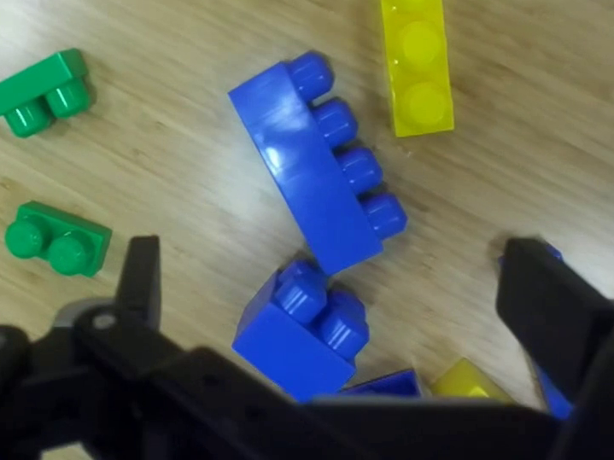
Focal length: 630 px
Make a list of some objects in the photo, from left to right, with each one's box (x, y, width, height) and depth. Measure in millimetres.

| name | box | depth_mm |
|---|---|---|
| green toy brick | [5, 201, 107, 76] | 399 |
| blue toy brick | [229, 52, 177, 222] | 371 |
| blue toy brick | [232, 260, 137, 141] | 350 |
| yellow toy brick | [430, 358, 83, 45] | 385 |

